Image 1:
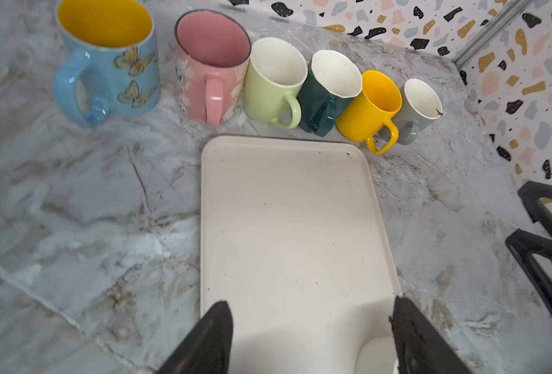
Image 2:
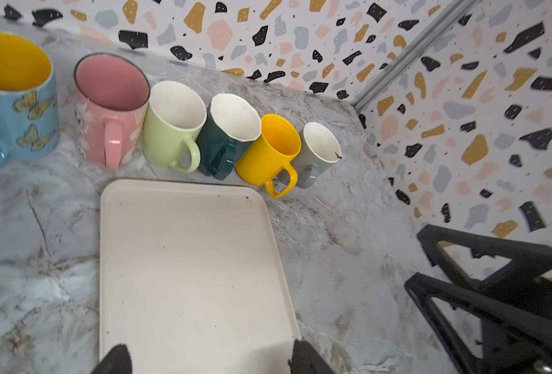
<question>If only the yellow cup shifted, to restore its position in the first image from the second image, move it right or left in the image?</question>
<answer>right</answer>
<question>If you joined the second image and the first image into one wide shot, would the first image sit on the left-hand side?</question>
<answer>yes</answer>
